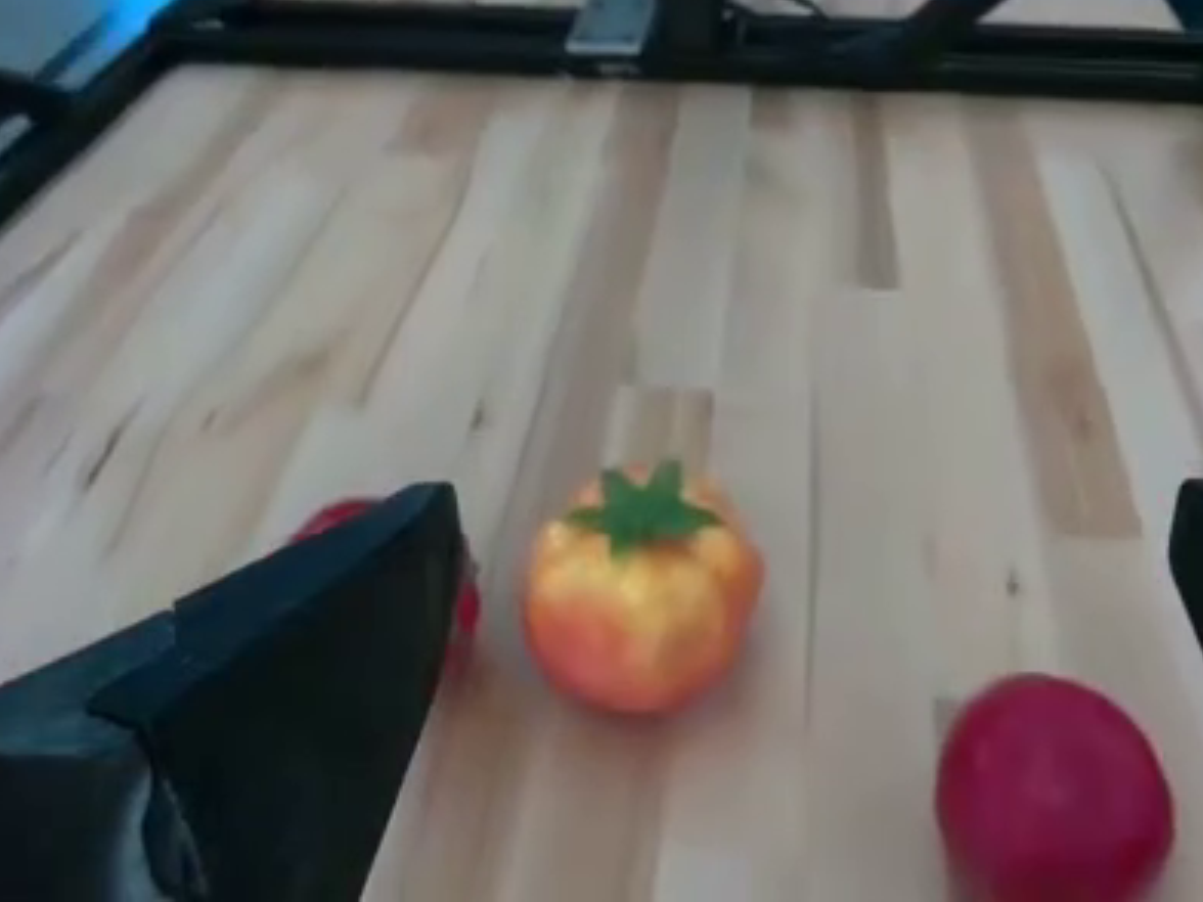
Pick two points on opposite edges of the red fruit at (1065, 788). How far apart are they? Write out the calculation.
True size ≈ 6.1 cm
Endpoints: (937, 788), (1167, 788)
Size in pixels = 1167 − 937 = 230 px
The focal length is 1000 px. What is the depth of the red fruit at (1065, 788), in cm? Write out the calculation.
Distance = focal length × true size ÷ size in pixels = 1000 × 6.1 ÷ 230 = 26.5 cm
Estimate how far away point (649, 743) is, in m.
0.325
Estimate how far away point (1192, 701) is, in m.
0.338
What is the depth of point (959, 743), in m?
0.286
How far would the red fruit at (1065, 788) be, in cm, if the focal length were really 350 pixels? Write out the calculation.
Distance = focal length × true size ÷ size in pixels = 350 × 6.1 ÷ 230 = 9.3 cm
